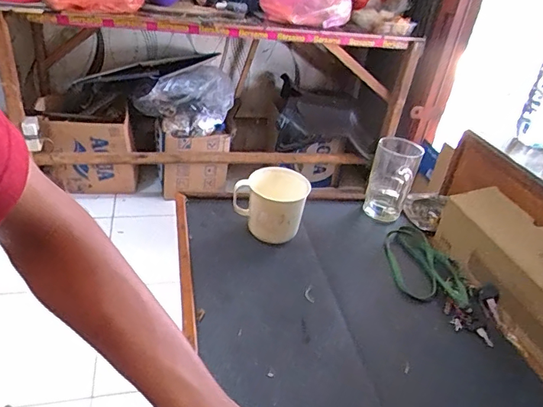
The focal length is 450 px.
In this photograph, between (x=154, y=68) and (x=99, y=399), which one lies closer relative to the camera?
(x=99, y=399)

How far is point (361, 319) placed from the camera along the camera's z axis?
22.47 inches

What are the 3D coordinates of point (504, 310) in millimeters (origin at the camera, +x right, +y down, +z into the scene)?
(315, 144, 601)

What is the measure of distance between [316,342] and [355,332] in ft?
0.170

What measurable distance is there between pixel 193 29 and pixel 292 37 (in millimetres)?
333

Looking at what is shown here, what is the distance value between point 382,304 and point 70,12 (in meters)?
1.283

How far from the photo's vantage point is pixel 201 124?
1.803 meters

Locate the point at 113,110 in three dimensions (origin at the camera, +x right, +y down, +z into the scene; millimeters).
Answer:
(-629, -369, 1779)

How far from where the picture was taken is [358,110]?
1.793 meters

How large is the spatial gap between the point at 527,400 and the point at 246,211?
0.427 m

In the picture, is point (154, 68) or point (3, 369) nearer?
point (3, 369)

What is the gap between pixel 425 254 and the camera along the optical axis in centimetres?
67.8

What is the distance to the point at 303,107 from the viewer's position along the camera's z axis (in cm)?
193.9

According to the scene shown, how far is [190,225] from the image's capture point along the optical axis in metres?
0.702

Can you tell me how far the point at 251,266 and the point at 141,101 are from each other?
132.8 centimetres

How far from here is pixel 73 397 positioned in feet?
3.568

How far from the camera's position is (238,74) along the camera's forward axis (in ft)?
6.614

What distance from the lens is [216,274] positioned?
613 mm

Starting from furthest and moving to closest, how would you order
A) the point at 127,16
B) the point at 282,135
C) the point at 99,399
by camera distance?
the point at 282,135 > the point at 127,16 > the point at 99,399

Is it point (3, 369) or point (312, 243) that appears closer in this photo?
point (312, 243)

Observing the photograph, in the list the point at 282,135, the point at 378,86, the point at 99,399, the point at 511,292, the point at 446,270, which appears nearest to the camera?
the point at 511,292

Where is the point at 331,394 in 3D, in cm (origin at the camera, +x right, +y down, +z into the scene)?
(6.6, 21.1, 49.2)

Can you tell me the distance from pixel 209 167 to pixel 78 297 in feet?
4.783
